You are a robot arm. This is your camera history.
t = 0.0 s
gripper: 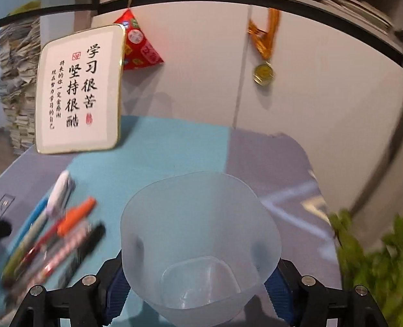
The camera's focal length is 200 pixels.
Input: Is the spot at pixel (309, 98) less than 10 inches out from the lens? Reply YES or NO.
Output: NO
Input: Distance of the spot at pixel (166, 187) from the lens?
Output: About 4.6 inches
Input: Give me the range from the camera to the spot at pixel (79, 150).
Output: About 12.2 inches
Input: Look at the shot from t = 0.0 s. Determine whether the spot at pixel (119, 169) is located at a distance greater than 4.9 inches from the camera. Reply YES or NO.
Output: YES
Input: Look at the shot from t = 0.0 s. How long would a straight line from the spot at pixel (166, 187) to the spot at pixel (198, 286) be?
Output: About 3.5 inches
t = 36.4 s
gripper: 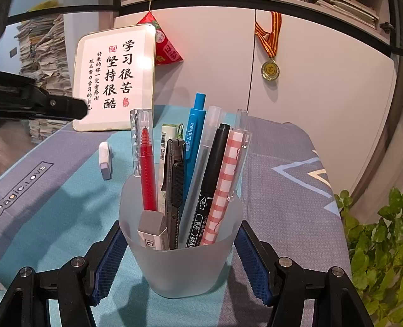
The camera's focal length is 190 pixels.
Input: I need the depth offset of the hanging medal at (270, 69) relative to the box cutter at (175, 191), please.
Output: About 15.6 inches
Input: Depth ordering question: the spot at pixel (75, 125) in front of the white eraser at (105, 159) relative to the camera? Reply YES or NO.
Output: NO
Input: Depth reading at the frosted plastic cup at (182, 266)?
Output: About 3.8 inches
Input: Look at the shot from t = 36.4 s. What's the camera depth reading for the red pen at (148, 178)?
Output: About 4.7 inches
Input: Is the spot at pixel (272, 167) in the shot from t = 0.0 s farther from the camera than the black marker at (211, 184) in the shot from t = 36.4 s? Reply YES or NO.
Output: YES
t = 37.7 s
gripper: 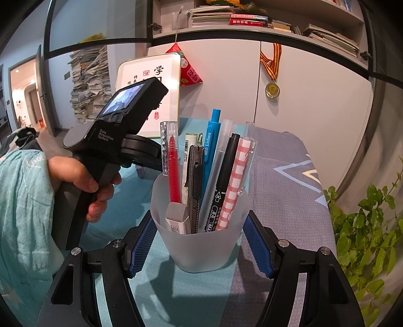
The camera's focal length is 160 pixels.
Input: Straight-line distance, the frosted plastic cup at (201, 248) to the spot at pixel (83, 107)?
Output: About 60.8 inches
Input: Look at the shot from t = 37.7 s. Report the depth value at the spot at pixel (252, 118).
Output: About 23.4 inches
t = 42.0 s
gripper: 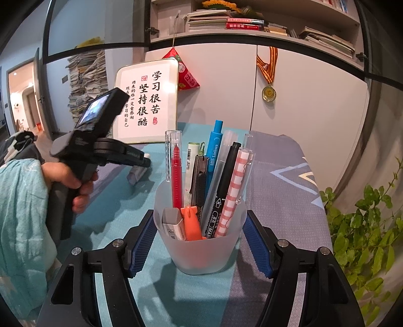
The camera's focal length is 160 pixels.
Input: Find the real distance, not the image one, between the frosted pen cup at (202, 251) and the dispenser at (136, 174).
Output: About 8.0 inches
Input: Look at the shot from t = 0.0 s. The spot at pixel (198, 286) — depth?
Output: About 5.5 inches
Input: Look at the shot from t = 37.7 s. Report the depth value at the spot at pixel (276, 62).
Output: About 16.0 inches
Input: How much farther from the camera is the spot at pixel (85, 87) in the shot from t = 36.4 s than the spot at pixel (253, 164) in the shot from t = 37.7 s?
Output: 2.2 inches
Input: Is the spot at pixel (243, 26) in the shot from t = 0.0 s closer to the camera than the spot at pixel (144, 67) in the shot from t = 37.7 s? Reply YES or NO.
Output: NO
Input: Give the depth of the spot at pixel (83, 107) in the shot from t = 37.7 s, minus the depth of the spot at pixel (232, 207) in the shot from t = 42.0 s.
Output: 35.8 inches
